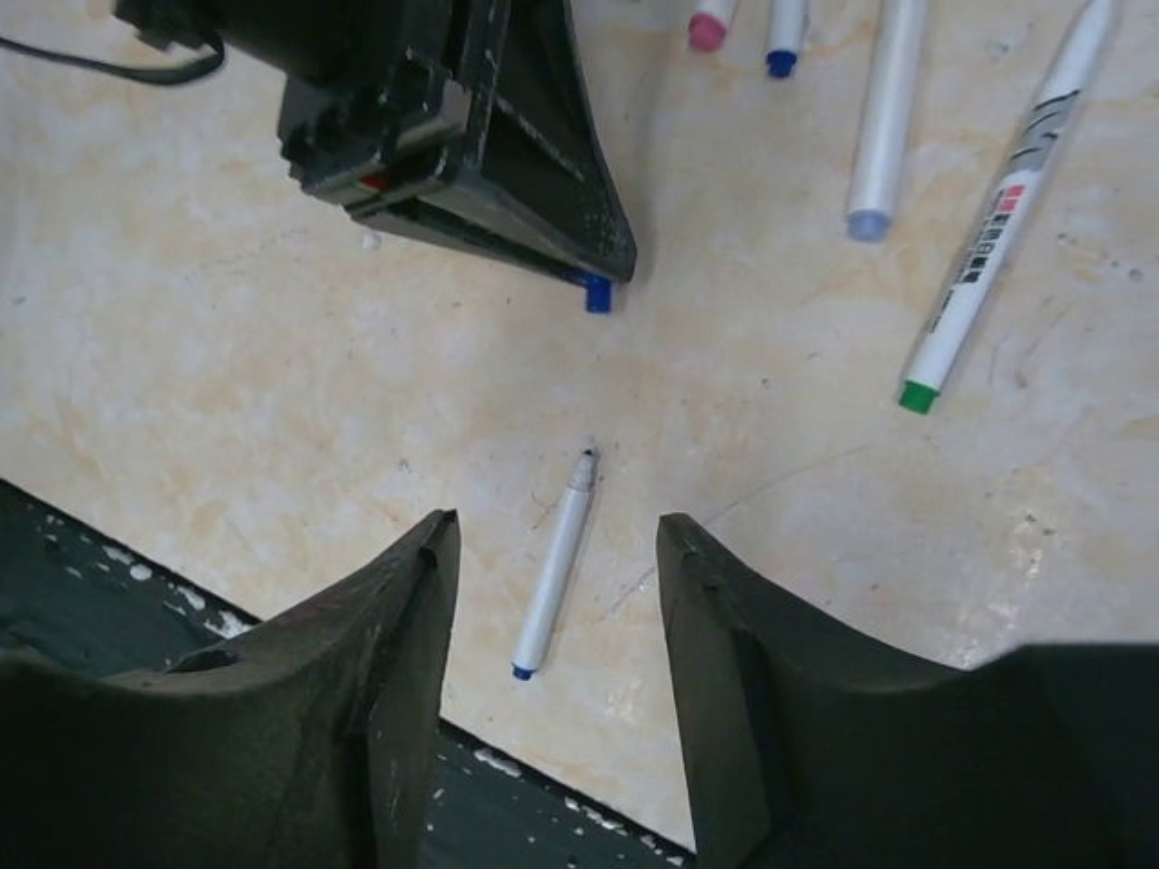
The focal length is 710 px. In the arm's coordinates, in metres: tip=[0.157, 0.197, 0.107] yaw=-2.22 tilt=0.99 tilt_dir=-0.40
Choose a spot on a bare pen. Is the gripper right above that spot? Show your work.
Bare pen: pixel (553, 583)
Going straight down, the gripper lands at: (665, 520)
Offset right in the image ≈ -0.038 m
Offset up in the image ≈ -0.023 m
Image right, in the arm's axes = (cos(yaw), sin(yaw)) = (cos(-2.22), sin(-2.22)) = (-0.605, -0.797)
Image up, in the arm's axes = (-sin(yaw), cos(yaw)) = (0.797, -0.605)
Move = offset right · image right + offset up · image up = -0.038 · (-0.605, -0.797) + (-0.023) · (0.797, -0.605) = (0.005, 0.044) m
New position = tip + move = (0.157, 0.197) + (0.005, 0.044) = (0.162, 0.241) m
Distance to move = √(0.005² + 0.044²) = 0.044 m
Lined up (within 0.02 m)? 0.044 ≥ 0.02, so no
